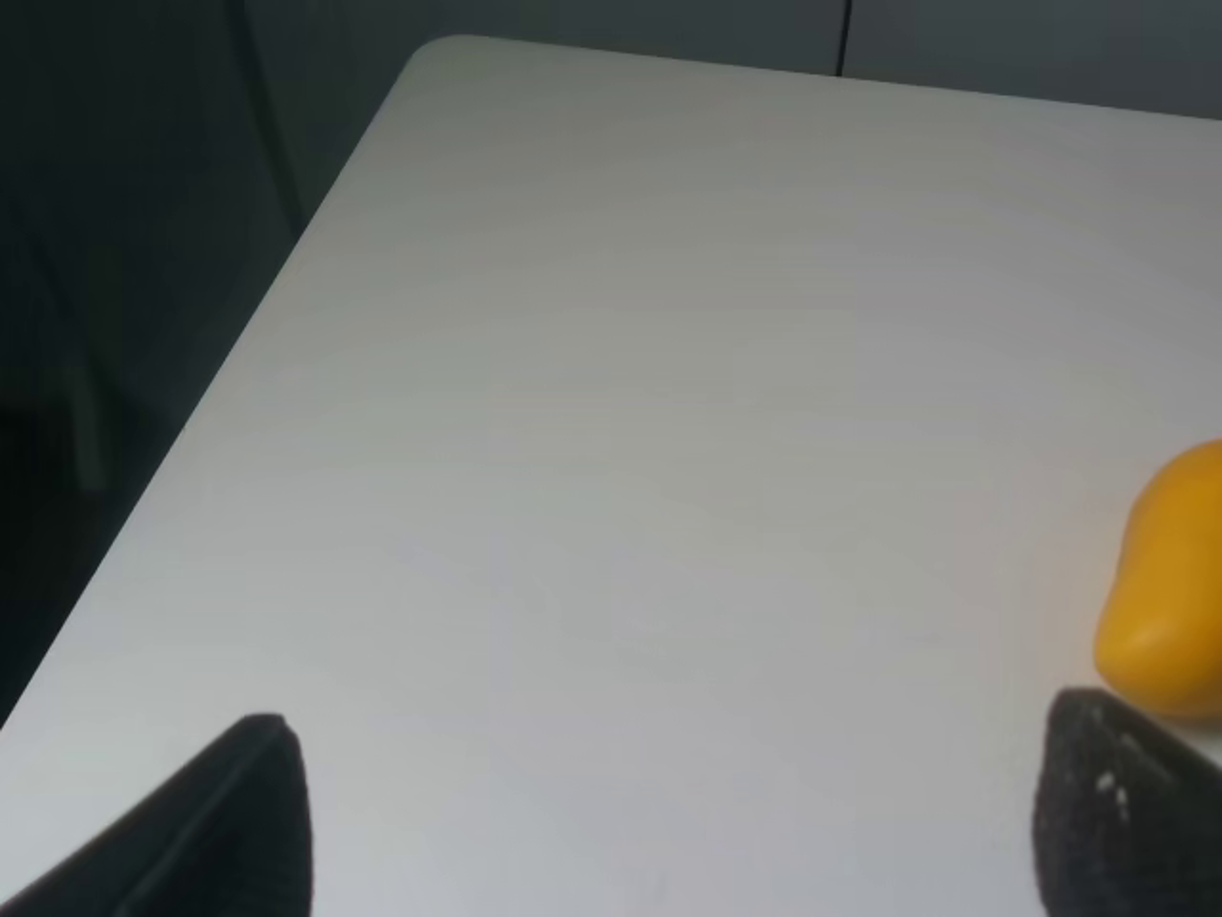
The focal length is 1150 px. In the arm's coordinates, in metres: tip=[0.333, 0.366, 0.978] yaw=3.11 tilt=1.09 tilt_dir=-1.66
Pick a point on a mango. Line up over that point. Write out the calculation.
Mango: pixel (1165, 595)
Going straight down, the gripper lands: below the image
Gap right in the image ≈ 0.171 m
Gap up in the image ≈ 0.127 m
Image right, in the arm's axes = (cos(yaw), sin(yaw)) = (cos(3.11), sin(3.11)) = (-1.000, 0.032)
Image up, in the arm's axes = (-sin(yaw), cos(yaw)) = (-0.032, -1.000)
Move = gap right · image right + gap up · image up = 0.171 · (-1.000, 0.032) + 0.127 · (-0.032, -1.000) = (-0.175, -0.122) m
Target = tip + move = (0.333, 0.366) + (-0.175, -0.122) = (0.158, 0.244) m
Distance to move = √((-0.175)² + (-0.122)²) = 0.213 m
Lined up already (within 0.02 m)? 0.213 ≥ 0.02, so no
